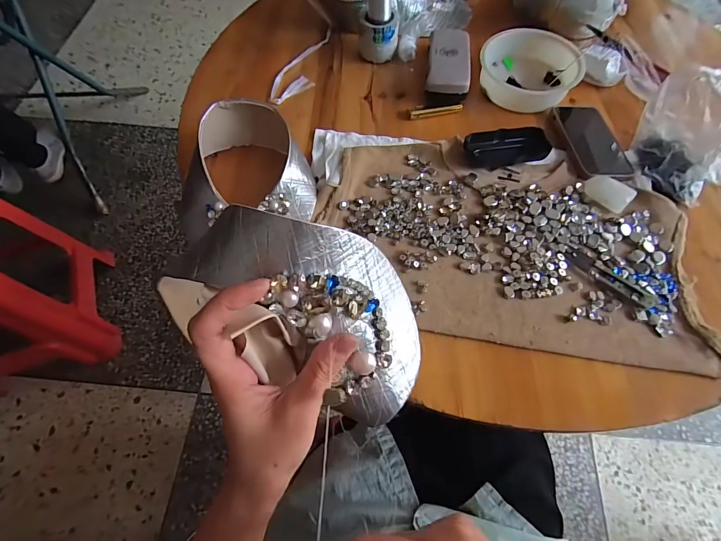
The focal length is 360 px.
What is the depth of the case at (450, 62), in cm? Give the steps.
Opposite edges: (450, 28), (446, 105)
Actual size ≈ 12.0 cm
Size in pixels = √((450 − 446)² + (105 − 28)²) = 77 px
Distance from the camera = focal length × actual size / size in pixels = 360 × 12.0 / 77 = 56.1 cm
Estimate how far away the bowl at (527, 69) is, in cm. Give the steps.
Opposite edges: (480, 70), (585, 70)
Actual size ≈ 16.3 cm
Size in pixels = 585 − 480 = 105 px
Distance from the camera = focal length × actual size / size in pixels = 360 × 16.3 / 105 = 55.9 cm
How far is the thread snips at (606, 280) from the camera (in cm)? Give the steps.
Opposite edges: (567, 250), (654, 306)
Actual size ≈ 11.6 cm
Size in pixels = √((654 − 567)² + (306 − 250)²) = 103 px
Distance from the camera = focal length × actual size / size in pixels = 360 × 11.6 / 103 = 40.5 cm
